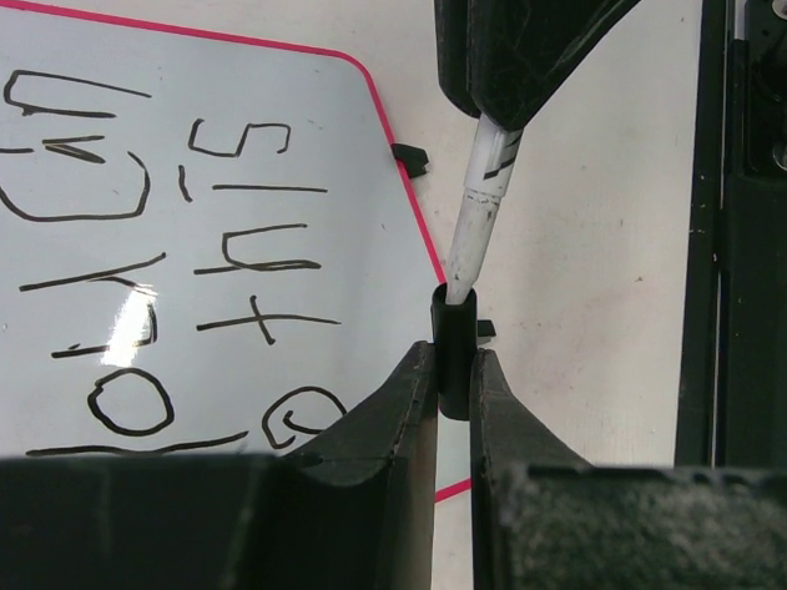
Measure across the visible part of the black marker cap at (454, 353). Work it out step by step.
Physical size ≈ 1.0 cm
Edge pixels: (434, 353), (475, 353)
Size in the image = 475 − 434 = 41 px
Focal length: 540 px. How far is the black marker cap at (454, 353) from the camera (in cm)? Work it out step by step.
Depth = focal length × physical size ÷ size in the image = 540 × 1.0 ÷ 41 = 13.2 cm
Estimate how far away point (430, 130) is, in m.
0.463
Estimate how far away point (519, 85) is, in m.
0.104
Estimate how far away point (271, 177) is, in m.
0.352
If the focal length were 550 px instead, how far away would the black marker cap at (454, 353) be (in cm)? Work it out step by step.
Depth = focal length × physical size ÷ size in the image = 550 × 1.0 ÷ 41 = 13.4 cm
